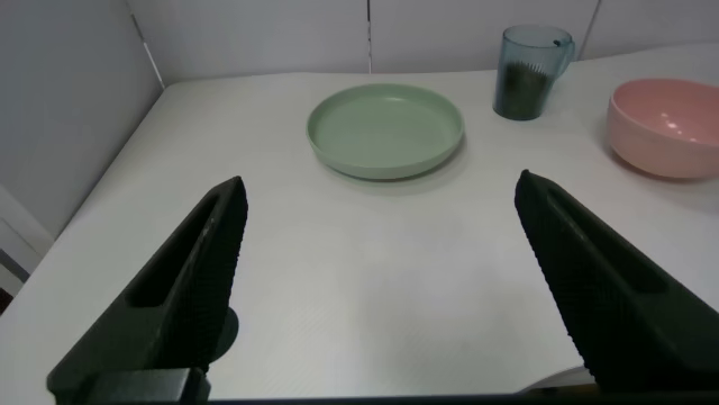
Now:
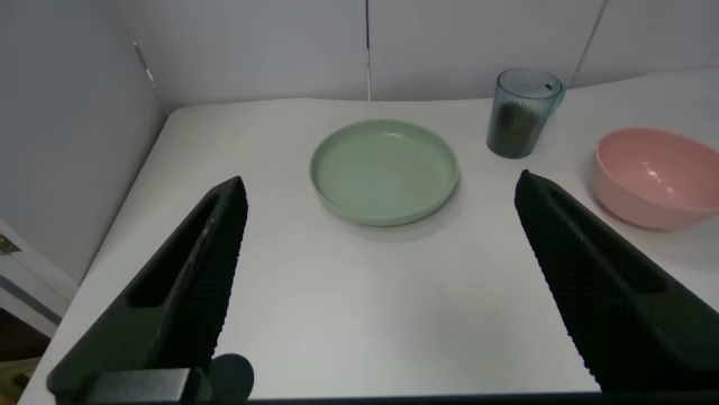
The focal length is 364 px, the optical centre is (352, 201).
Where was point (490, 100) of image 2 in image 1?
[494, 70]
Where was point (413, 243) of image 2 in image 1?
[417, 196]
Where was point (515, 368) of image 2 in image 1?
[533, 314]
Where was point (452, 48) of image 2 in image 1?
[454, 19]
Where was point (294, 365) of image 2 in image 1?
[284, 312]
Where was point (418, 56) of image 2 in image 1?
[420, 28]
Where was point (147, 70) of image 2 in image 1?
[145, 43]
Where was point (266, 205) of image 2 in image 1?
[260, 164]
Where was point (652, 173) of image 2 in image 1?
[671, 126]
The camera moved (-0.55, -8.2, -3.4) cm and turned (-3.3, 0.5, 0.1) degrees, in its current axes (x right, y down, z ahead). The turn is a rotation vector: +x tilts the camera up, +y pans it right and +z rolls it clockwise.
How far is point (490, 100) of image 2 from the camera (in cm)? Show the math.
Match in image 1: (494, 70)
Lens distortion: small
Without the rotation = (494, 70) rotated by (3.3, -0.5, -0.1) degrees = (493, 46)
Shift in y = 46 − 100 = -54 px
Pixels from centre = 46 − 201 = -155 px
Depth = (focal length × move down − pixels from centre × move ahead) / shift = (364 × (-8.2) − (-155) × (-3.4)) / (-54) = (-2984.8 − 527) / (-54) = -3511.8 / (-54) = 65.0 cm
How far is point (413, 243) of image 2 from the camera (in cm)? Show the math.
Match in image 1: (417, 196)
Lens distortion: small
Without the rotation = (417, 196) rotated by (3.3, -0.5, -0.1) degrees = (414, 175)
Shift in y = 175 − 243 = -68 px
Pixels from centre = 175 − 201 = -26 px
Depth = (focal length × move down − pixels from centre × move ahead) / shift = (364 × (-8.2) − (-26) × (-3.4)) / (-68) = (-2984.8 − 88.4) / (-68) = -3073.2 / (-68) = 45.2 cm
